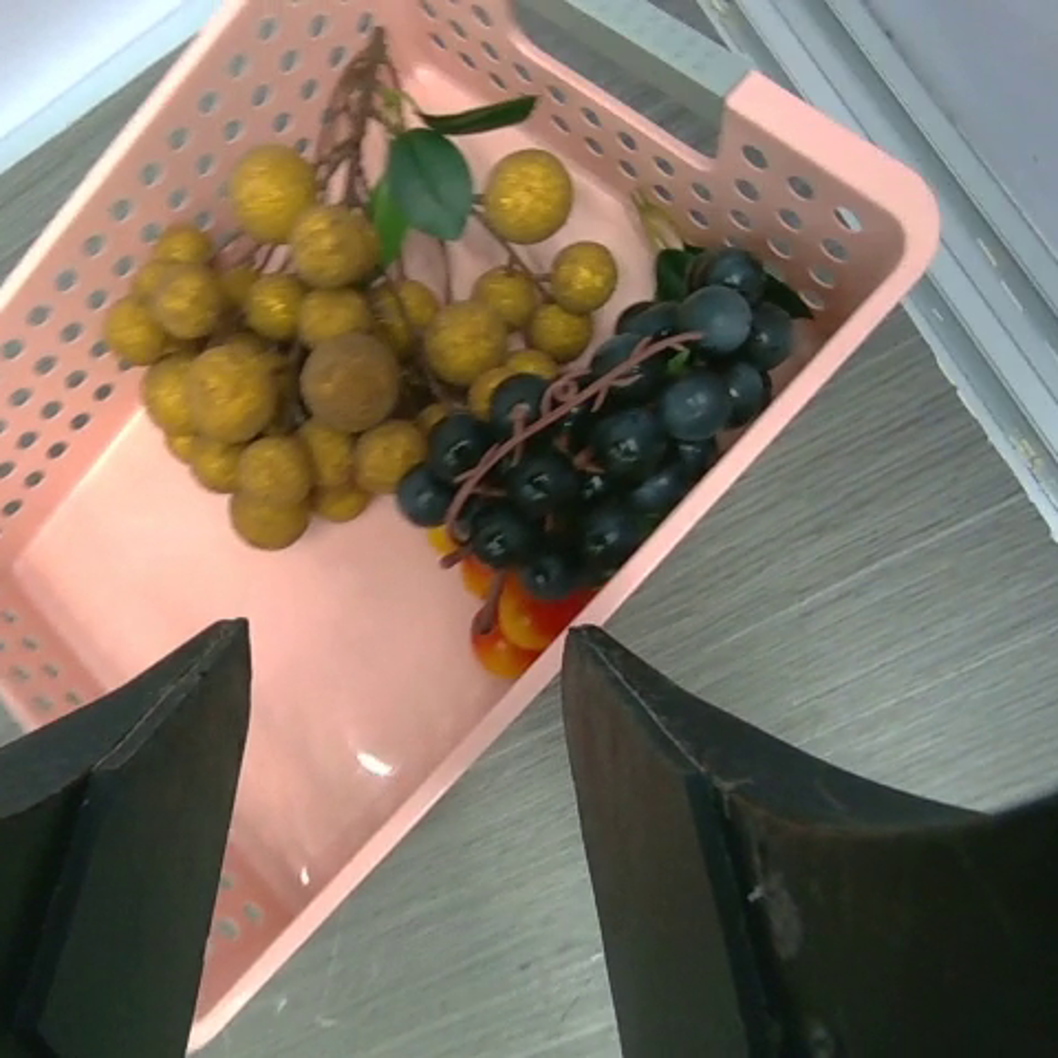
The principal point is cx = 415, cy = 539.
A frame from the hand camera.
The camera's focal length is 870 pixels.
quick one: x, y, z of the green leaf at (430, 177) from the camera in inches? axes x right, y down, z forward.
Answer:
(0.2, -4.4, 10.5)
